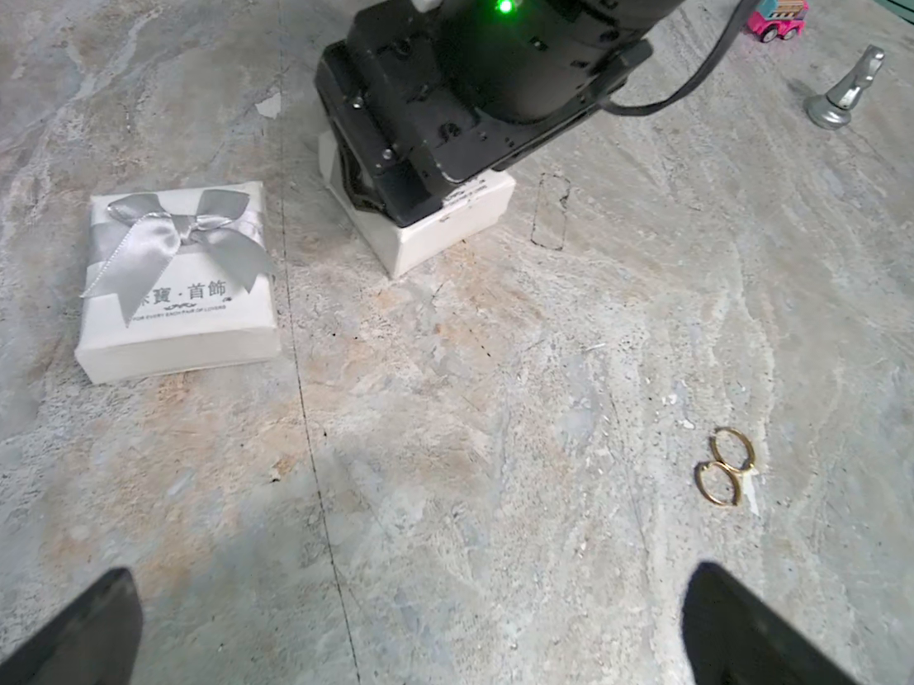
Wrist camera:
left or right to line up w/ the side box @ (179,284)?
left
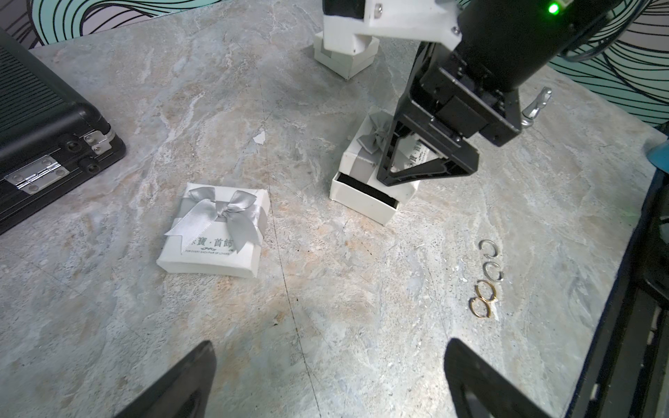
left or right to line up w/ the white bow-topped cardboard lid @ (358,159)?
right
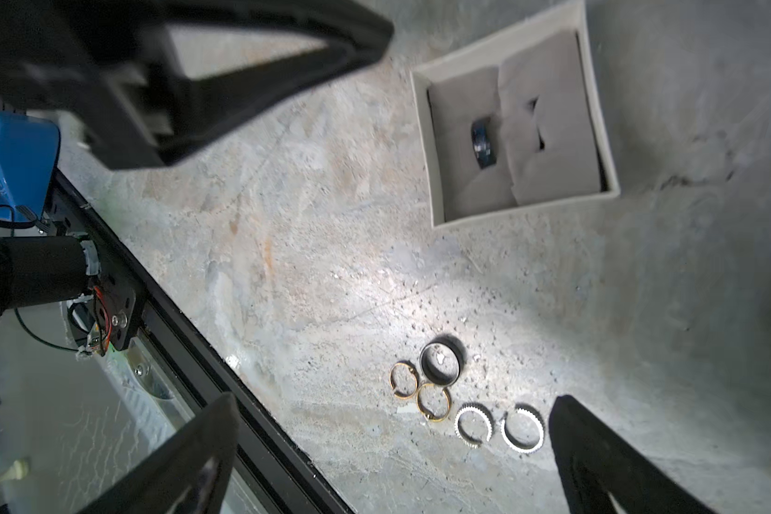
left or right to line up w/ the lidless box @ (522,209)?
right
